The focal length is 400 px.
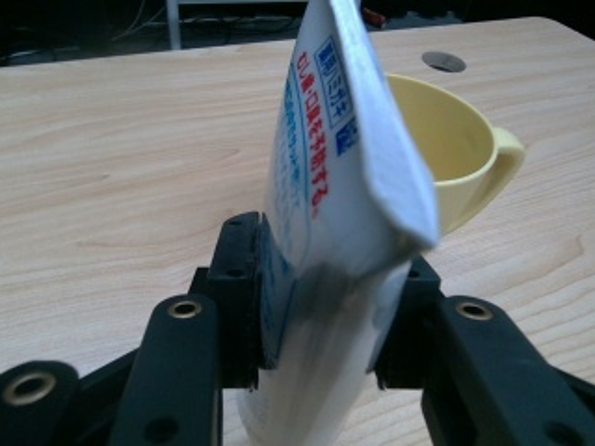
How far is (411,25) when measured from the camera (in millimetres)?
2253

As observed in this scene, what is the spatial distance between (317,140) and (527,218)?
0.940 ft

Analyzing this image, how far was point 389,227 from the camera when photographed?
0.06 meters

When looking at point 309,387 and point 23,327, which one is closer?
point 309,387

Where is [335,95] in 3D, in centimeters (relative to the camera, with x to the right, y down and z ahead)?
(0.6, -2.2, 6.9)

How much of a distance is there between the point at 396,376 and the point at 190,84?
0.35 meters

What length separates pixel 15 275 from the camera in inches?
8.38

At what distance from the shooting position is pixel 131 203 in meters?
0.26

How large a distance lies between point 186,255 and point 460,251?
17.8cm

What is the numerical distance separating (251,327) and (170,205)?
202 mm

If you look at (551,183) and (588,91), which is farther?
(588,91)

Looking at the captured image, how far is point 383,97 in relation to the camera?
0.07m

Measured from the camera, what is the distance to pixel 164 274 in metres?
0.23

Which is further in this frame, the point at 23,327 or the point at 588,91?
the point at 588,91

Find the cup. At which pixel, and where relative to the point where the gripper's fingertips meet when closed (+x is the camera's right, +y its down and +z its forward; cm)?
(454, 155), offset (7.9, -4.1, 10.0)

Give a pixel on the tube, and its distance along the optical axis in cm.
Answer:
[337,231], 6.1 cm

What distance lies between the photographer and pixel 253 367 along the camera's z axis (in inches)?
3.20

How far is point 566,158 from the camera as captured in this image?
0.36 m

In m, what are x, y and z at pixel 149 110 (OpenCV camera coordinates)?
(-0.125, -0.095, 0.331)
